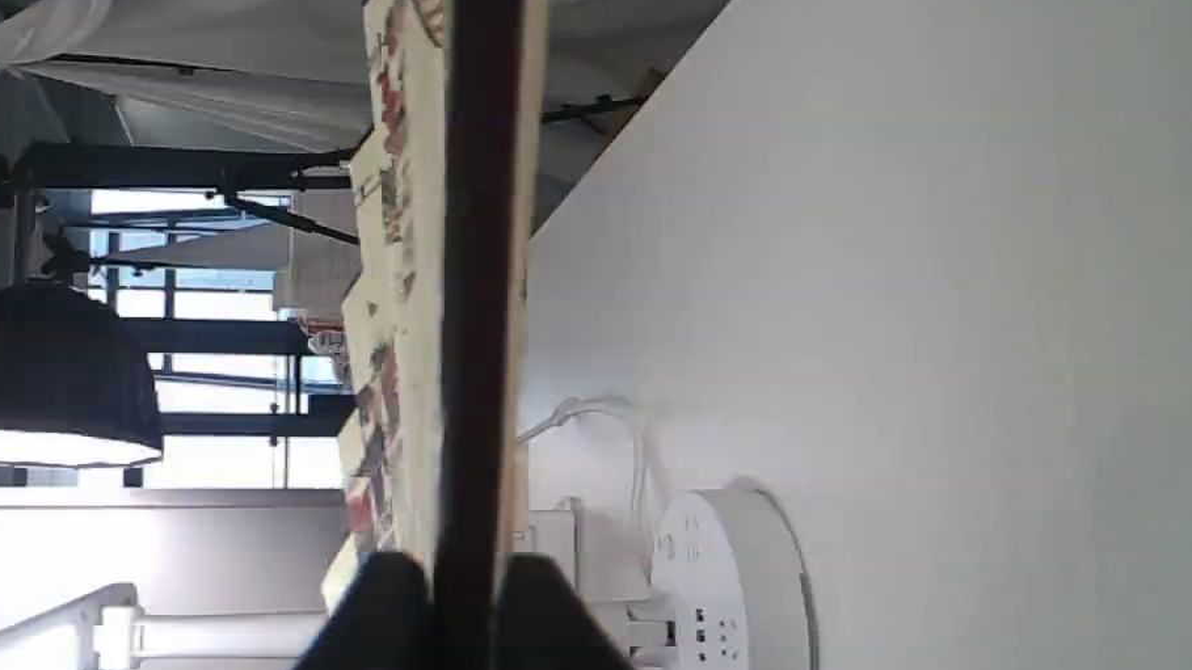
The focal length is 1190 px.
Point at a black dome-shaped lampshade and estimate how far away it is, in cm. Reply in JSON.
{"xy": [28, 394], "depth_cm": 340.5}
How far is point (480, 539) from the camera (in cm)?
10.5
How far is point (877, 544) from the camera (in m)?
0.476
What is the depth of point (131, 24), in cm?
229.7
